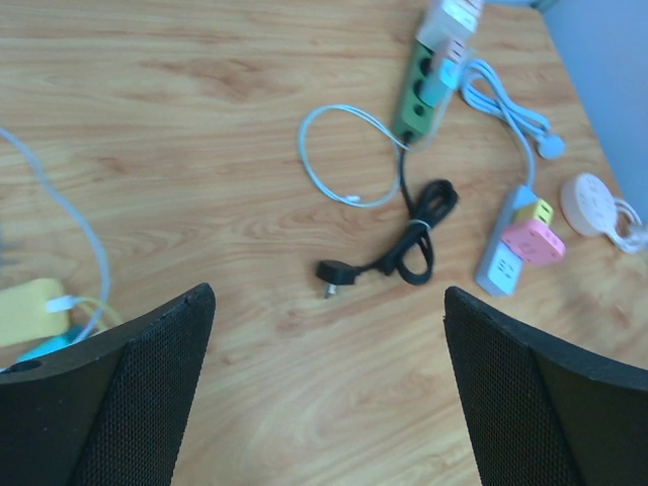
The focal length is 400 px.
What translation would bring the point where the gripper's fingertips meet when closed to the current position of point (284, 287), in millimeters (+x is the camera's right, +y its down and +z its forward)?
(-47, 21, 255)

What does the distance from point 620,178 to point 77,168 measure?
91.4 cm

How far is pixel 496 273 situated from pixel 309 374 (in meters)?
0.270

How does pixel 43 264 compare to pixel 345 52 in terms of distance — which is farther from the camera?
pixel 345 52

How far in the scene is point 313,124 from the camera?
476 millimetres

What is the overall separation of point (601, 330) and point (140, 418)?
2.247ft

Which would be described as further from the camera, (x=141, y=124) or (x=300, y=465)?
(x=141, y=124)

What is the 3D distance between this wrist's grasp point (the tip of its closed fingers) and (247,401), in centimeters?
25.4

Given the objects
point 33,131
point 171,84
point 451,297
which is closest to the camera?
point 451,297

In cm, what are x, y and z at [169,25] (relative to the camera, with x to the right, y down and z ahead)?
(-17.8, -24.3, 43.1)

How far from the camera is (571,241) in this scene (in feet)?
2.047

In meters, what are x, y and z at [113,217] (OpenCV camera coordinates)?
(-0.196, -0.026, 0.355)

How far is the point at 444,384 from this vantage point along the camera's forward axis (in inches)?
17.78

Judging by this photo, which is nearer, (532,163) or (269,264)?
(269,264)

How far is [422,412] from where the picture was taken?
0.430 metres

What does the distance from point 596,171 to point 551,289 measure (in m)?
0.292

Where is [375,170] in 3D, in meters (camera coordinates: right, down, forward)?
(0.055, -0.094, 0.495)

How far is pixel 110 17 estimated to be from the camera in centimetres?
40.5

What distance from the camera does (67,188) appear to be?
0.345 metres

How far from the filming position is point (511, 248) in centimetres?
51.1

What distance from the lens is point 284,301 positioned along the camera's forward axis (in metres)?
0.400

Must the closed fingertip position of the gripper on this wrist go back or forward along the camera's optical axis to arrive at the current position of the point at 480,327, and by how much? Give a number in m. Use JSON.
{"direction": "back", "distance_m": 0.037}

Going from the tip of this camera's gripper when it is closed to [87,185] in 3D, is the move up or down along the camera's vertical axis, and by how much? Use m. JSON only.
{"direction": "up", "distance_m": 0.075}

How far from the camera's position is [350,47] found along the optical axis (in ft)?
1.764

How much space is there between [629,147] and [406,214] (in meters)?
0.567

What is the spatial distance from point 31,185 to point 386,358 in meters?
0.373

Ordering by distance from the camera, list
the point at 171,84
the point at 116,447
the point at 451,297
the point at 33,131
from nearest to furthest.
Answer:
1. the point at 116,447
2. the point at 451,297
3. the point at 33,131
4. the point at 171,84
